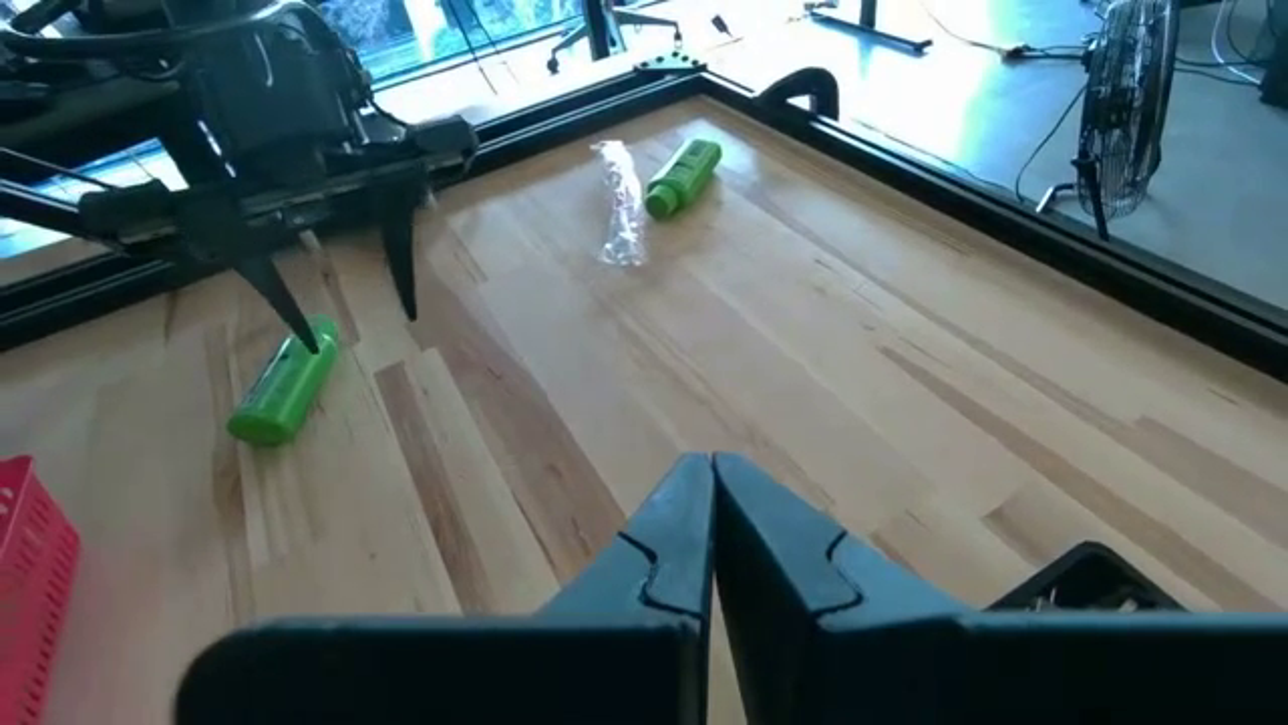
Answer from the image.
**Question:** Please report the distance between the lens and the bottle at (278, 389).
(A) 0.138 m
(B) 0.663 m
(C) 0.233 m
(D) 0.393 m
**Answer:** (D)

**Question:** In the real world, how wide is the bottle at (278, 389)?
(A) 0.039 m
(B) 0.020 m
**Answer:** (A)

